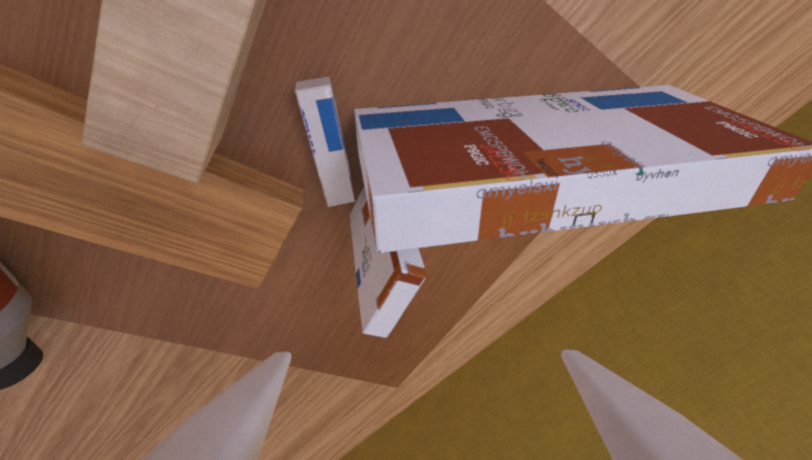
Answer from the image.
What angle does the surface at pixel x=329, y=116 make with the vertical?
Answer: 89°.
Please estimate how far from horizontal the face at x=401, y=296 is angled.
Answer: 0°.
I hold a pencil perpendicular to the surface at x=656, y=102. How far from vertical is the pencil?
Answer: 90°.
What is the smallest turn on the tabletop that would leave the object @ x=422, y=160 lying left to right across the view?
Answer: 1°.
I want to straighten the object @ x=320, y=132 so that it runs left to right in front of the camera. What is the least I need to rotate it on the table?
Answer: 83°.
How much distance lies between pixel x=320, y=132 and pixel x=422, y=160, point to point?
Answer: 7 cm.
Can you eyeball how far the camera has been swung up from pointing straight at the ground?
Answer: 37°.
